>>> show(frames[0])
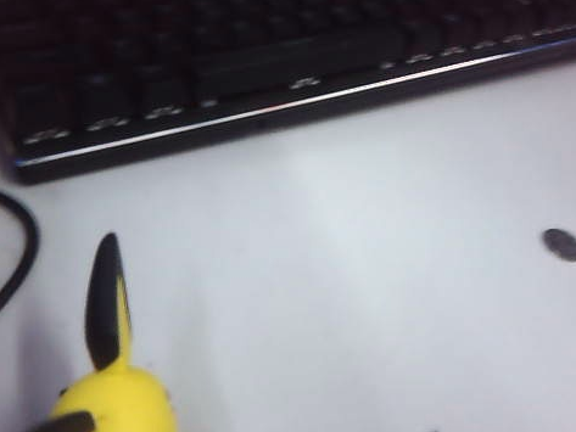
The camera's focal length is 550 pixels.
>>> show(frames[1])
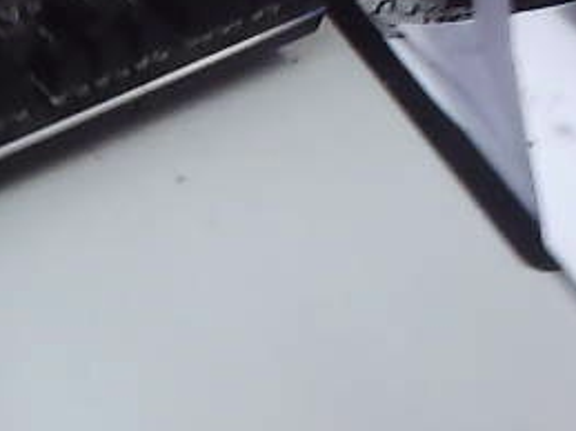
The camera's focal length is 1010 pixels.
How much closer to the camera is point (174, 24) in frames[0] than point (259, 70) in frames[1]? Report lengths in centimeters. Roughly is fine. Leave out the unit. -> 19
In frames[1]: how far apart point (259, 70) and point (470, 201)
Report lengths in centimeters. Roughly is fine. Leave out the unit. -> 11
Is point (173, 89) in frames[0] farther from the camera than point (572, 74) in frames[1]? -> No.
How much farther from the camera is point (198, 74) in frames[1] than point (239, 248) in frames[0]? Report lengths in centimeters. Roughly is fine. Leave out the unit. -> 18
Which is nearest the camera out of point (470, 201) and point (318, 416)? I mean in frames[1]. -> point (318, 416)
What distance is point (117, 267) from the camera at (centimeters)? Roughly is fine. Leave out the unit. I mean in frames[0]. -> 13
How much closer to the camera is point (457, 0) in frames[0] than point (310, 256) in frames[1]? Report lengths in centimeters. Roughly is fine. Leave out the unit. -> 5
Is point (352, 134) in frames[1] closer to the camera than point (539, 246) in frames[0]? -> No.
